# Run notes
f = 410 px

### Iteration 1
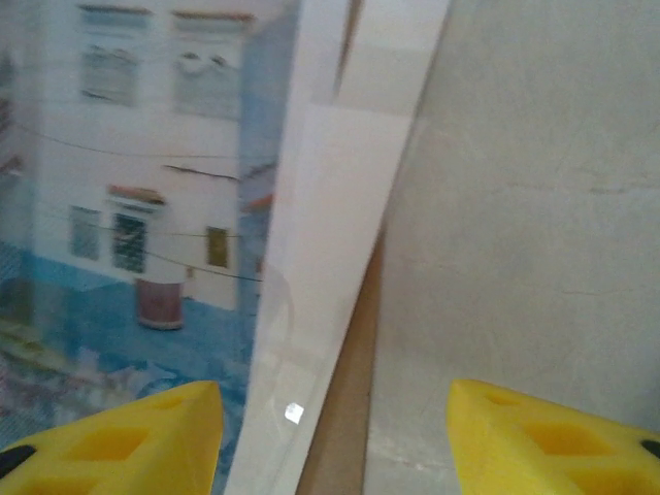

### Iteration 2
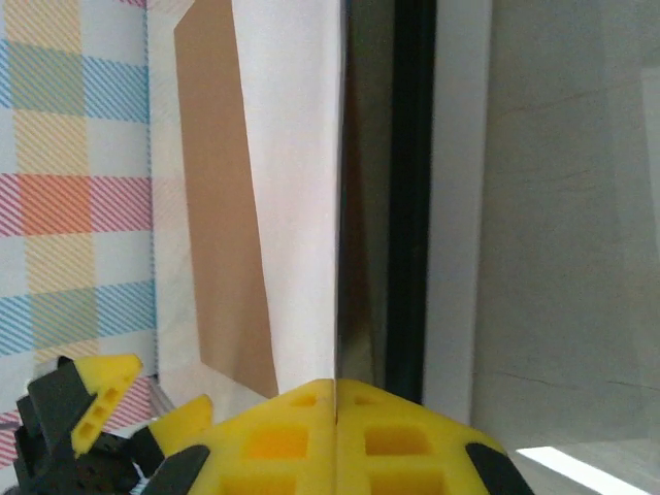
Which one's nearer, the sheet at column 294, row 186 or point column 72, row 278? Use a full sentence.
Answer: When the sheet at column 294, row 186 and point column 72, row 278 are compared by distance to the camera, the closer is the sheet at column 294, row 186.
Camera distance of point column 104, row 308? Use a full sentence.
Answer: The camera's distance to point column 104, row 308 comes out to 659 mm.
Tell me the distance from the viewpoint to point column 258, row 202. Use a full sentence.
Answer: Point column 258, row 202 lies at roughly 358 mm from the camera.
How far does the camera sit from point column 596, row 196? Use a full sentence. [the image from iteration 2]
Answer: The camera sees point column 596, row 196 at a depth of 156 mm.
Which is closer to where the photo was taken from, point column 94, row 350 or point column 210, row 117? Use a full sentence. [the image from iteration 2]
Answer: Between point column 94, row 350 and point column 210, row 117, the lens is nearest to point column 210, row 117.
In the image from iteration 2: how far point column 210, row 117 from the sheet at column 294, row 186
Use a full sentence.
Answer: A straight line from point column 210, row 117 to the sheet at column 294, row 186 would be 176 mm long.
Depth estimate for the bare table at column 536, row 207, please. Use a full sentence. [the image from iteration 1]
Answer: From the lens, the bare table at column 536, row 207 is about 108 mm away.
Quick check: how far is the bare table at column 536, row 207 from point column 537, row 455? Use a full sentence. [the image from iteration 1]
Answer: The actual distance between the bare table at column 536, row 207 and point column 537, row 455 is close to 69 mm.
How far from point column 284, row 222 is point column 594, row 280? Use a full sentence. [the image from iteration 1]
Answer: As the crow flies, point column 594, row 280 to point column 284, row 222 is 90 mm.
